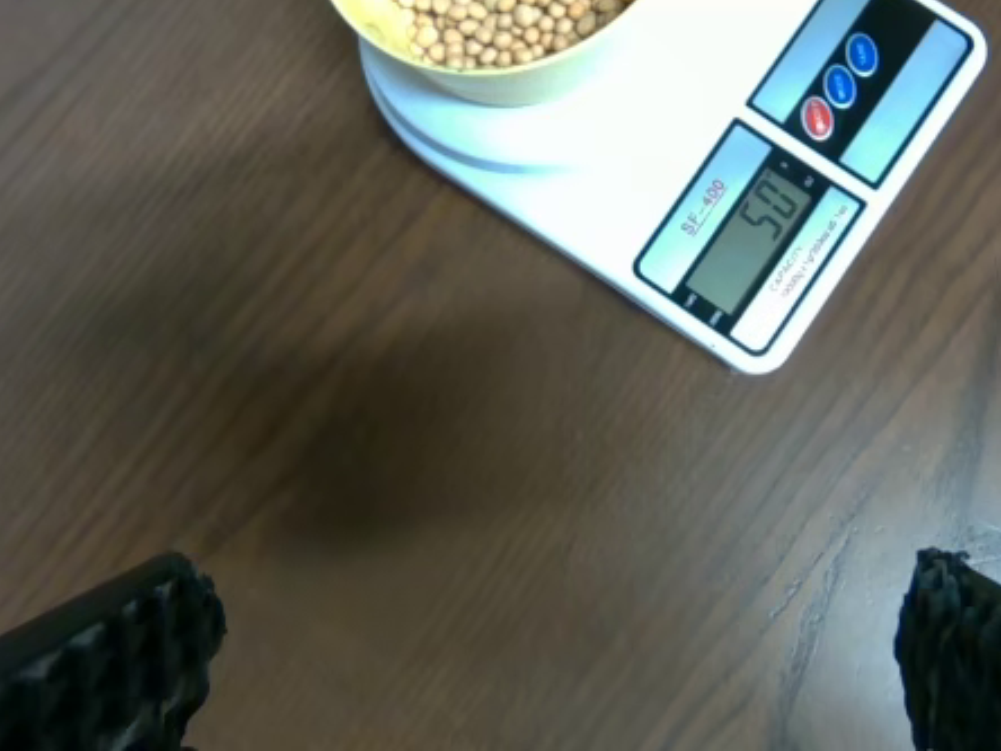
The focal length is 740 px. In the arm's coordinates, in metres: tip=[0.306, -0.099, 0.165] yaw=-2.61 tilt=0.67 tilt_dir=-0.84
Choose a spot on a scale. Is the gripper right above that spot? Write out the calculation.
Scale: at (706, 174)
Where the gripper would land: (634, 538)
Gap right in the picture ≈ 0.027 m
Gap up in the picture ≈ 0.125 m
Picture right, in the arm's axes = (cos(yaw), sin(yaw)) = (cos(-2.61), sin(-2.61)) = (-0.862, -0.507)
Picture up, in the arm's axes = (-sin(yaw), cos(yaw)) = (0.507, -0.862)
Move = gap right * picture right + gap up * picture up = 0.027 * (-0.862, -0.507) + 0.125 * (0.507, -0.862) = (0.040, -0.121) m
New position = tip + move = (0.306, -0.099) + (0.040, -0.121) = (0.346, -0.220) m
Distance to move = sqrt(0.040^2 + (-0.121)^2) = 0.127 m
Lined up (within 0.02 m)? 0.127 >= 0.02, so no
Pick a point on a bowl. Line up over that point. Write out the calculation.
Bowl: at (485, 89)
Where the gripper would land: (634, 538)
Gap right in the picture ≈ -0.042 m
Gap up in the picture ≈ 0.140 m
Picture right, in the arm's axes = (cos(yaw), sin(yaw)) = (cos(-2.61), sin(-2.61)) = (-0.862, -0.507)
Picture up, in the arm's axes = (-sin(yaw), cos(yaw)) = (0.507, -0.862)
Move = gap right * picture right + gap up * picture up = -0.042 * (-0.862, -0.507) + 0.140 * (0.507, -0.862) = (0.107, -0.099) m
New position = tip + move = (0.306, -0.099) + (0.107, -0.099) = (0.413, -0.198) m
Distance to move = sqrt(0.107^2 + (-0.099)^2) = 0.146 m
Already lined up (within 0.02 m)? 0.146 >= 0.02, so no
